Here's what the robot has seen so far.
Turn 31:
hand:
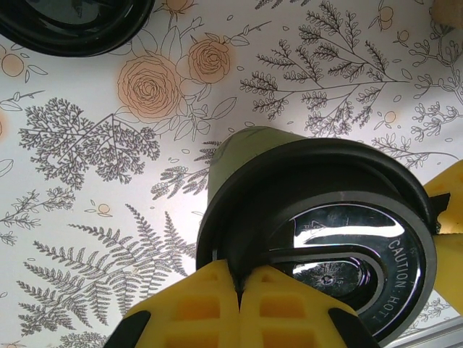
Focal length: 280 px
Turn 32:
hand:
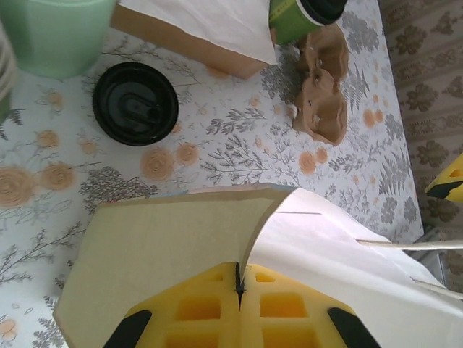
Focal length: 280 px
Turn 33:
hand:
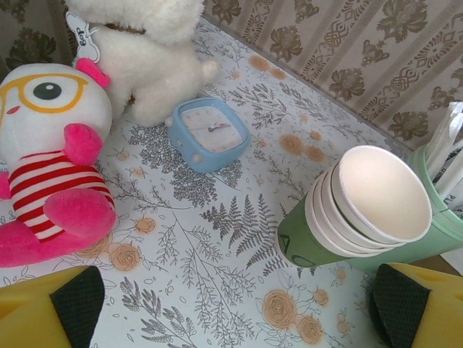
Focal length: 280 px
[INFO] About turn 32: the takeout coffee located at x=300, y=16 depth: 15 inches
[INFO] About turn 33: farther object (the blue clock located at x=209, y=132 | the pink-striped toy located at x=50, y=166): the blue clock
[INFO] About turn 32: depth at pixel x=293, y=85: 19 inches
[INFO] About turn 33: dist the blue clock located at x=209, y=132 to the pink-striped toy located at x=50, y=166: 7 inches
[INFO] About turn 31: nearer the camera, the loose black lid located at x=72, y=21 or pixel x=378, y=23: the loose black lid located at x=72, y=21
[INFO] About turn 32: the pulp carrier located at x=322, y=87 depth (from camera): 18 inches
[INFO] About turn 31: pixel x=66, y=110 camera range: 7 inches
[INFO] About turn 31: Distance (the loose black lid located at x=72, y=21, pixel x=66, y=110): 2 inches
